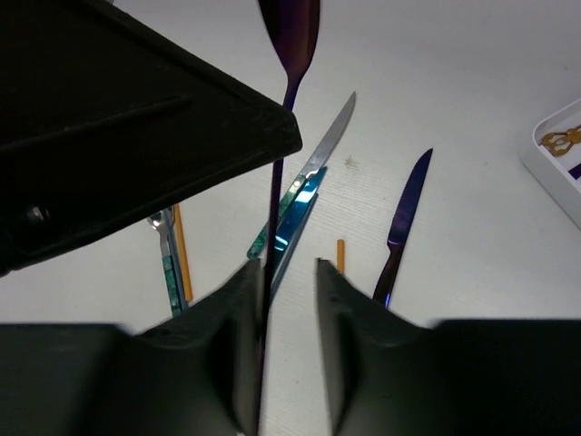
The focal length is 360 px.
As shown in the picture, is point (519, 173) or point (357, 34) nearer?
point (519, 173)

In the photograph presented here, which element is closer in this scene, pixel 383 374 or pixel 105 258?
pixel 383 374

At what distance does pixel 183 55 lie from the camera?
0.09 metres

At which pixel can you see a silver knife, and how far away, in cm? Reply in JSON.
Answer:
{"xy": [327, 141], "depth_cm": 42.3}

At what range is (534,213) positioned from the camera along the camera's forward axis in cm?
34.6

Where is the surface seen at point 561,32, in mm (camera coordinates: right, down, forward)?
(292, -196, 377)

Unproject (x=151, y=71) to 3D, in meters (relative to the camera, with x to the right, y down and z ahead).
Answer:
(-0.035, -0.037, 0.090)

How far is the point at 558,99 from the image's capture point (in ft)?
1.19

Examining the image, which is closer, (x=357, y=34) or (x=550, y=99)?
(x=550, y=99)

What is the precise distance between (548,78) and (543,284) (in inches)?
8.46

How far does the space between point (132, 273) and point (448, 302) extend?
1.232 ft

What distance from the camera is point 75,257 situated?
1.613ft

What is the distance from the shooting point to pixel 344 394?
6.4 cm

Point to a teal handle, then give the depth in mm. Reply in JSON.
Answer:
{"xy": [168, 263], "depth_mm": 436}

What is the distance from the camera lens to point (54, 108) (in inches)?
3.22

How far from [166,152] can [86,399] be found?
74mm

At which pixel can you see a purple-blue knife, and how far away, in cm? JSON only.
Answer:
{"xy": [404, 213], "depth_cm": 37.9}

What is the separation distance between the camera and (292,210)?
41.3 centimetres

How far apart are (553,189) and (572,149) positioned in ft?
0.16

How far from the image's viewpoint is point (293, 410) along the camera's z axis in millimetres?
367
